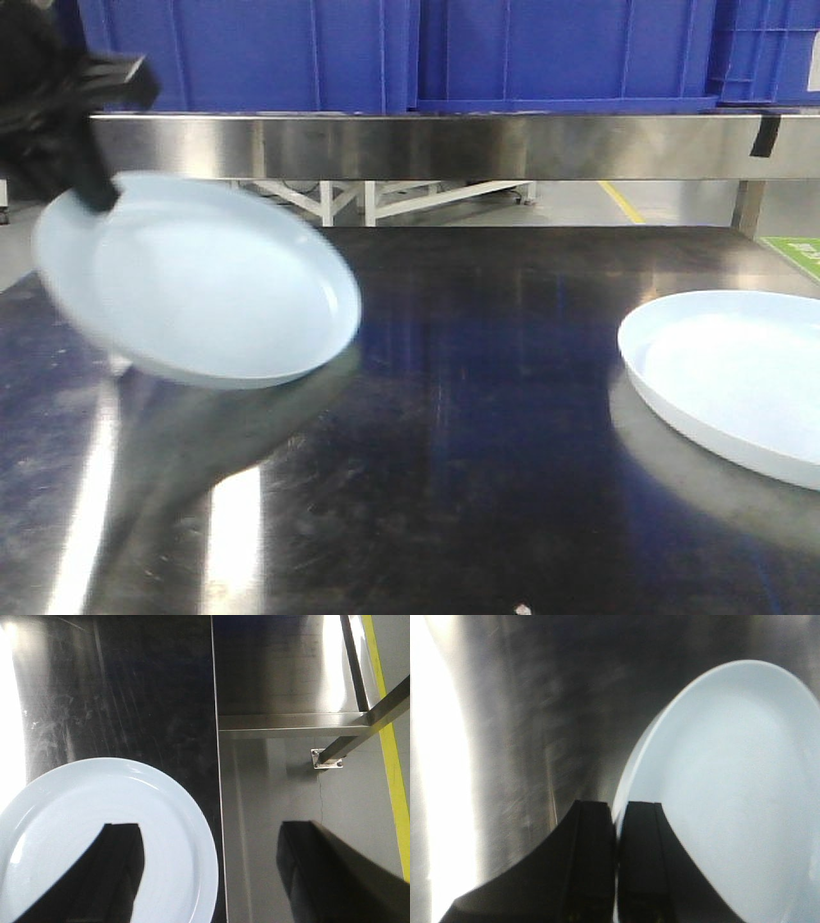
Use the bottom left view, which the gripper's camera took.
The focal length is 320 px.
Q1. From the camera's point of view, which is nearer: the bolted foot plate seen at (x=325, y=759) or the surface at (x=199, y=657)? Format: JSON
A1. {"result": "surface at (x=199, y=657)"}

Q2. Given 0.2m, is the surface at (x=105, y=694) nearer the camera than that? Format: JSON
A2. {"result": false}

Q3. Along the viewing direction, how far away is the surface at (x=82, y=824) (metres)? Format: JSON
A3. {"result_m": 0.263}

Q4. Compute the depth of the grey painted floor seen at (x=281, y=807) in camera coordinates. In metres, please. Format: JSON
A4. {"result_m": 1.092}

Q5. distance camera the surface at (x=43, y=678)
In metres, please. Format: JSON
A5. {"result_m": 0.316}

